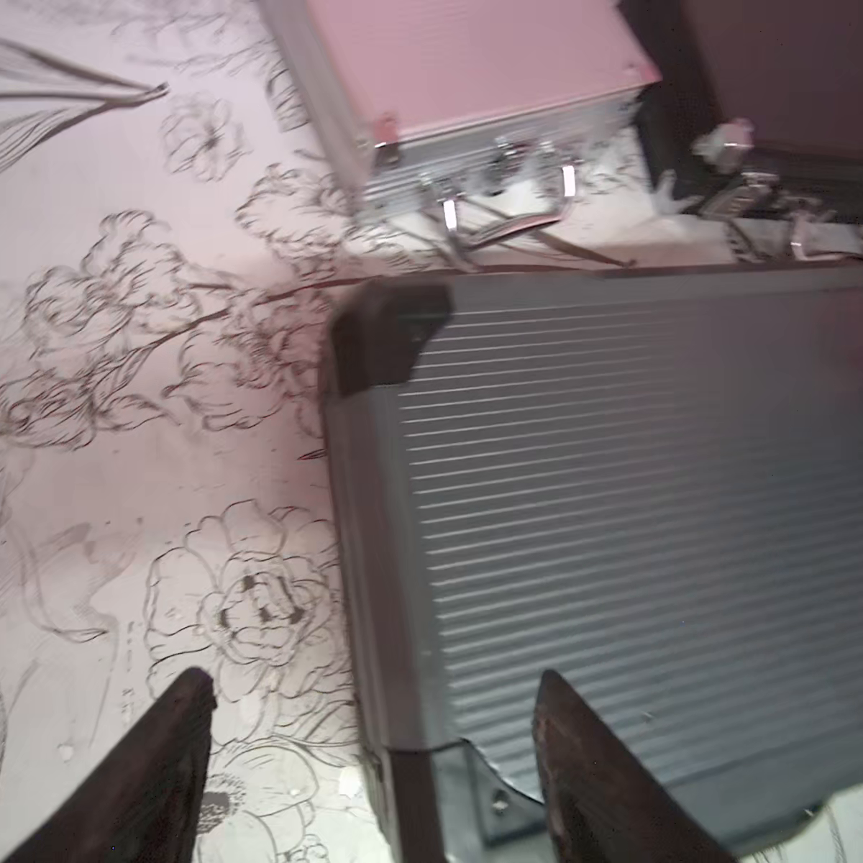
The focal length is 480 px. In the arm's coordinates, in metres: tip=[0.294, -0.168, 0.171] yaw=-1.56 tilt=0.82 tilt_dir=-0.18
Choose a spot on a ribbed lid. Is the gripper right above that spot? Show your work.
Ribbed lid: at (715, 523)
Spot straight below the gripper: (314, 639)
Offset right in the image ≈ 0.147 m
Offset up in the image ≈ 0.043 m
Image right, in the arm's axes = (cos(yaw), sin(yaw)) = (cos(-1.56), sin(-1.56)) = (0.011, -1.000)
Image up, in the arm's axes = (-sin(yaw), cos(yaw)) = (1.000, 0.011)
Move = offset right * image right + offset up * image up = 0.147 * (0.011, -1.000) + 0.043 * (1.000, 0.011) = (0.045, -0.147) m
New position = tip + move = (0.294, -0.168) + (0.045, -0.147) = (0.339, -0.315) m
Length of the move = sqrt(0.045^2 + (-0.147)^2) = 0.154 m
Lined up (within 0.02 m)? 0.154 >= 0.02, so no
